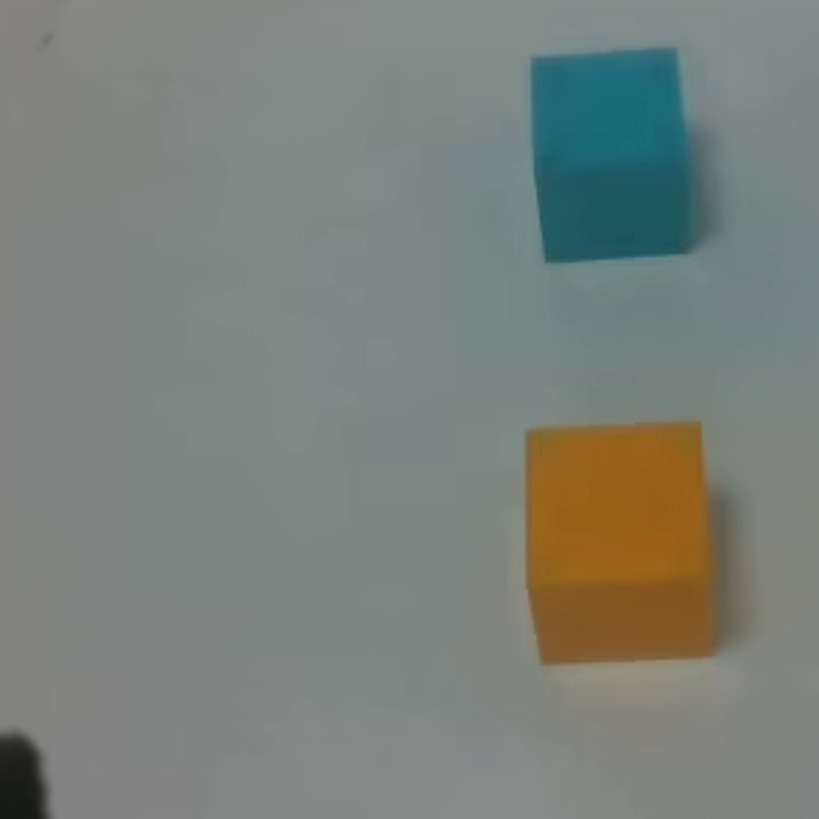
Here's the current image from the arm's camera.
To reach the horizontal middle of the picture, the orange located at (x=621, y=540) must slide left.
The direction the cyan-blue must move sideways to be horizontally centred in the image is left.
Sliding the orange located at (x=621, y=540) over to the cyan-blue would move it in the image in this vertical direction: up.
